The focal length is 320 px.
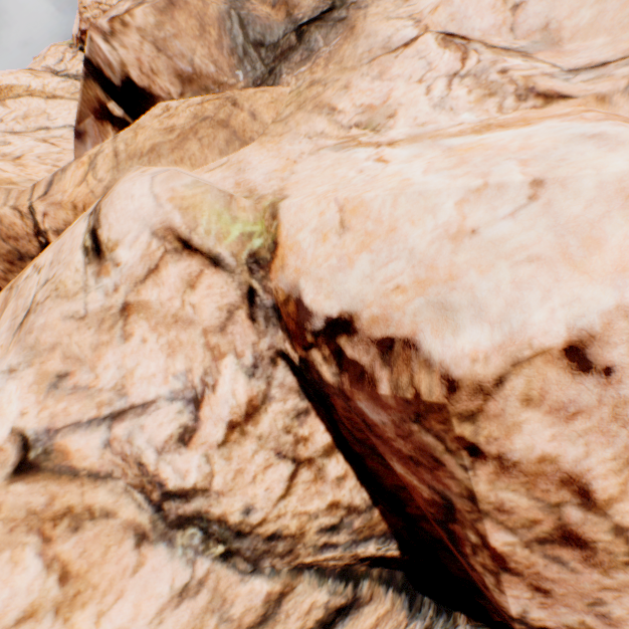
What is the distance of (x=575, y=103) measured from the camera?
413 centimetres

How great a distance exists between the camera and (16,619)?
14.4 ft

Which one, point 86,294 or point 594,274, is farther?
point 86,294

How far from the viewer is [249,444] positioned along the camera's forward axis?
208 inches

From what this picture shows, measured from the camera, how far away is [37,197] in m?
8.70

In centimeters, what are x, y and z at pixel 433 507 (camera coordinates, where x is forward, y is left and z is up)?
(428, -158, -256)

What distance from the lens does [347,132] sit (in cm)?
631

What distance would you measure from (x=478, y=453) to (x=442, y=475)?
734 mm

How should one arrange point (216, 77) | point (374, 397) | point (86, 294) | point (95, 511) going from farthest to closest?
point (216, 77), point (86, 294), point (95, 511), point (374, 397)

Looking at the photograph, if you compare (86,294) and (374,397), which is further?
(86,294)

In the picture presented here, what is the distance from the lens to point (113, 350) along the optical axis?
5442 millimetres

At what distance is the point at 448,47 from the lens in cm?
574

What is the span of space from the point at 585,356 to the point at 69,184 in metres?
11.3

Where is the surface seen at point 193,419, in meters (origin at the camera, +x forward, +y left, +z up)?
(5.35, 2.01, -1.74)

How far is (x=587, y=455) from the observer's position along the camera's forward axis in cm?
294

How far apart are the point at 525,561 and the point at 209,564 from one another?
4.70 meters

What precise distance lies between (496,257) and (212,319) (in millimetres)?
4165

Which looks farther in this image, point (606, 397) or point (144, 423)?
point (144, 423)

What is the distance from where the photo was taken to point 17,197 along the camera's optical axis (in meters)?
8.84

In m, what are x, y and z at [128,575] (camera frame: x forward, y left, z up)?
(4.95, 2.86, -4.00)

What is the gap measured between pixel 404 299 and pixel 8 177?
1307 centimetres

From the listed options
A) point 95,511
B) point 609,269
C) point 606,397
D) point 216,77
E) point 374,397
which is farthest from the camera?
point 216,77

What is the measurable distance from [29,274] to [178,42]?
7.10m
